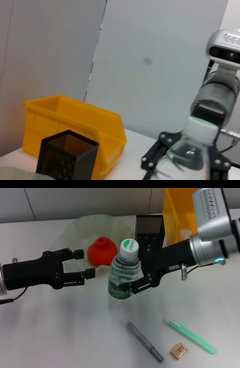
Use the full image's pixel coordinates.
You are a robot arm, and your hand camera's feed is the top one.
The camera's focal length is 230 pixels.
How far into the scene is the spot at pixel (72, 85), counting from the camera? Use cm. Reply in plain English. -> The spot at pixel (72, 85) appears at a camera distance of 76.4 centimeters.
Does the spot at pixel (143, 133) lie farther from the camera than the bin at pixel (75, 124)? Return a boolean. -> True
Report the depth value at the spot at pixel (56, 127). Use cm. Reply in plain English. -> The estimated depth of the spot at pixel (56, 127) from the camera is 48.2 centimeters.
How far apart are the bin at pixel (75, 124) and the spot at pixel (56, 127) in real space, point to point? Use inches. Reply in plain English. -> distance from the bin at pixel (75, 124) to the spot at pixel (56, 127) is roughly 2.0 inches
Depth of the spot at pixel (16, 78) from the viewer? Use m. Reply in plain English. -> From the viewpoint of this photo, the spot at pixel (16, 78) is 0.523 meters away.
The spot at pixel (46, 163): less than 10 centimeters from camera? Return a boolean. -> False
